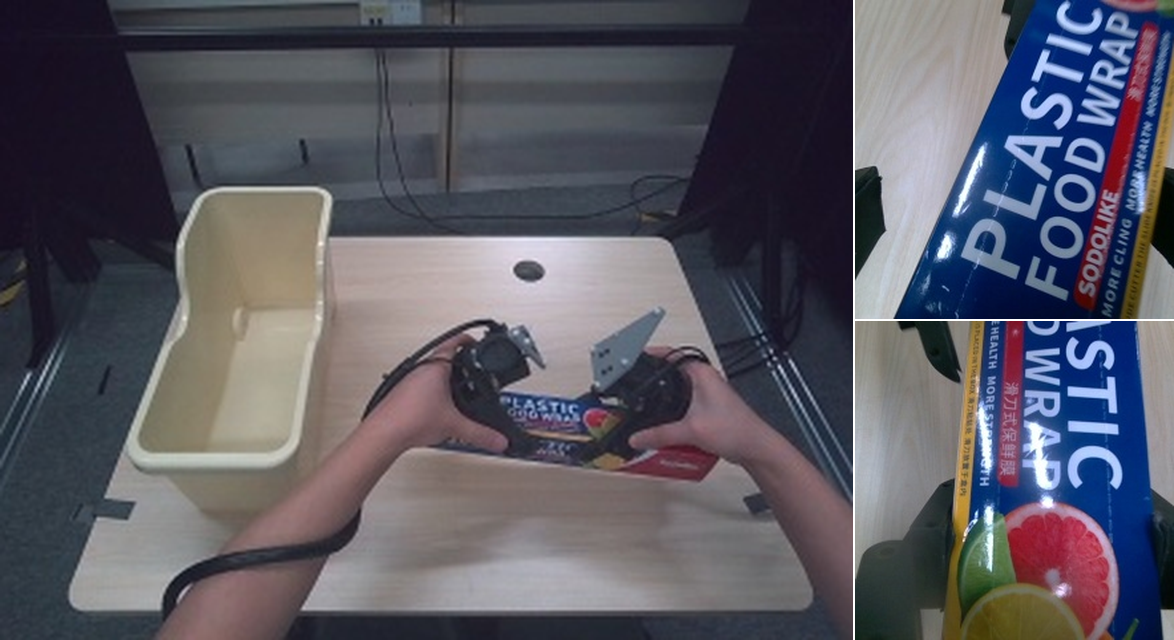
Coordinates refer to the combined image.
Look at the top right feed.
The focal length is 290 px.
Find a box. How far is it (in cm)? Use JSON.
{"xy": [1060, 165], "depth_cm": 7.7}
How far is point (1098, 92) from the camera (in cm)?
8.4
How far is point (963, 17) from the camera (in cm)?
23.9
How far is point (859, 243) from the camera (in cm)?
8.0
